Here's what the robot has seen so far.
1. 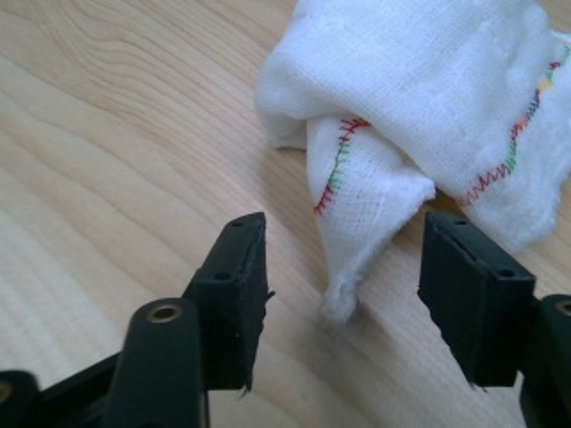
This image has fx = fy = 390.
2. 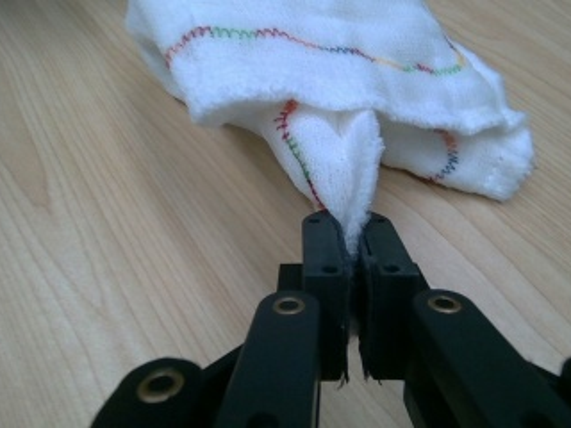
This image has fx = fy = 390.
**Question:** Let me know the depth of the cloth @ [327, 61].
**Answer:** 11.0 centimeters

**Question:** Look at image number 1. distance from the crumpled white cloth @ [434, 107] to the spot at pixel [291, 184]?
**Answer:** 6.8 centimeters

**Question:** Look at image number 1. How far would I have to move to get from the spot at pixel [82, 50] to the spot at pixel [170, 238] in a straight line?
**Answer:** 11.0 centimeters

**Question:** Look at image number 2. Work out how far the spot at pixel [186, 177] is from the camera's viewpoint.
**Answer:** 16.3 centimeters

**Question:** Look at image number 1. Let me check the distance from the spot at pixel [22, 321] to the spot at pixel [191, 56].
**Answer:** 12.8 centimeters

